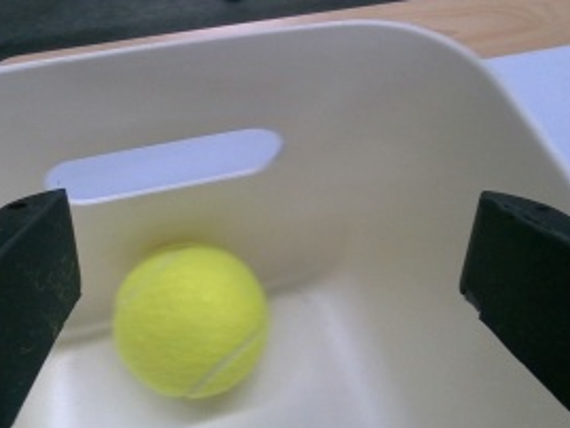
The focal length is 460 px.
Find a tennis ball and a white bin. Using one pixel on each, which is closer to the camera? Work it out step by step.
Tennis ball: at (189, 306), depth: about 17.5 cm
White bin: at (388, 414), depth: about 21.5 cm
Compare the depths: 17.5 < 21.5
Closer: tennis ball
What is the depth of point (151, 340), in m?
0.176
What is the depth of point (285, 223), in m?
0.207
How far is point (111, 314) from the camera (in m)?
0.223
